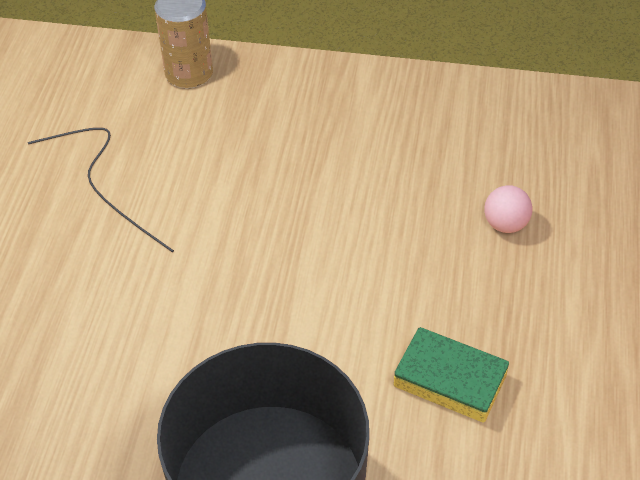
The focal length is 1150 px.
Question: Camera distance of the ball near (508, 209)? Measure in m. Leave out the unit.
Answer: 1.34

Question: Depth to the sponge near (451, 374), please. Measure in m. Leave out the unit.
Answer: 1.22

Question: is the camera less than 0.86 m away from pixel (276, 370)
Answer: no

Question: From where the camera stands, is the can near (184, 42) or pixel (149, 20) closer?
Answer: can near (184, 42)

Question: Work out how far pixel (433, 456) is from the camera's viewpoint. Measure in m. Leave out the unit.
Answer: 1.19

Question: I want to know how far pixel (148, 24) is from the camera. Measure in m. Leave out the unit.
Answer: 2.62

Question: If I'm looking through this camera, how far away is pixel (441, 345)? Measure in m. Leave out the unit.
Answer: 1.24

Question: Estimate the camera's range to pixel (353, 339). Measure in m. Leave out the unit.
Answer: 1.28

